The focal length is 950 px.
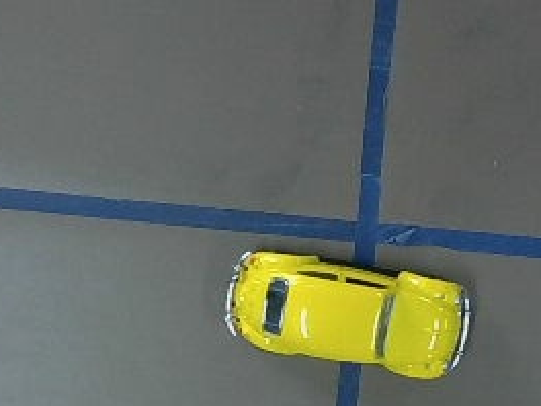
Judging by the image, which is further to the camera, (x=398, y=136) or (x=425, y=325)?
(x=398, y=136)

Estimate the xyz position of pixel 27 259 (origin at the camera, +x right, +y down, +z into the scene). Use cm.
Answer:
(-11.6, 2.7, 46.5)

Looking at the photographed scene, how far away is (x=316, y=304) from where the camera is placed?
42.6cm

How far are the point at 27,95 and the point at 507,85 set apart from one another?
0.737 feet

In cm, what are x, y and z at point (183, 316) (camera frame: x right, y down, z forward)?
(-4.2, 5.5, 46.2)

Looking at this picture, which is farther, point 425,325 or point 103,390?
point 103,390

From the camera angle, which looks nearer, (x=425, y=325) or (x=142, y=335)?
(x=425, y=325)

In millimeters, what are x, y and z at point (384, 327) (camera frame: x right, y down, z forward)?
(51, 56, 423)

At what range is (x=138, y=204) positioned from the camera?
1.513ft

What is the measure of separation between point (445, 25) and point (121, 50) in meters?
0.151

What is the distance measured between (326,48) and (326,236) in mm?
88

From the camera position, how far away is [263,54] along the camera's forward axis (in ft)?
1.493

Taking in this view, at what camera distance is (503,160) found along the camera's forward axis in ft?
1.480

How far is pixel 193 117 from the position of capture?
0.458 meters

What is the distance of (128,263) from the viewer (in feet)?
1.518

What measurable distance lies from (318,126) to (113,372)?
155 mm

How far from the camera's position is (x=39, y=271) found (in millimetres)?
465

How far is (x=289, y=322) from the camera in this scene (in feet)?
1.404

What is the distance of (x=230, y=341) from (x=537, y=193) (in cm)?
16.4

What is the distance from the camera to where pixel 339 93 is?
454 mm

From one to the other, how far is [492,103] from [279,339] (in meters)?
0.149
